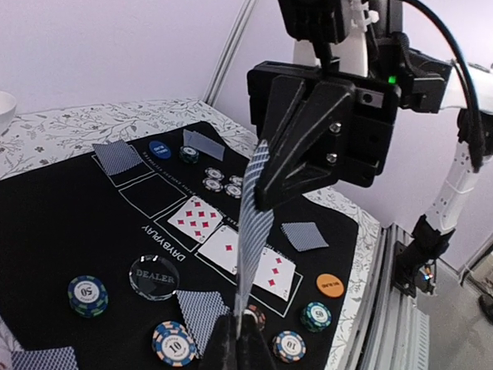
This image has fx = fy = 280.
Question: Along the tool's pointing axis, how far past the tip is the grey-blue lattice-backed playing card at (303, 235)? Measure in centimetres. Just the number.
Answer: 35.0

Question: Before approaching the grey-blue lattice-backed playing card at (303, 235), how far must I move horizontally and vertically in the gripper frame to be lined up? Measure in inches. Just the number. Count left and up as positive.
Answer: (-4.8, -8.6)

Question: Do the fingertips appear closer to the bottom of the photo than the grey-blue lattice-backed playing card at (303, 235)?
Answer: yes

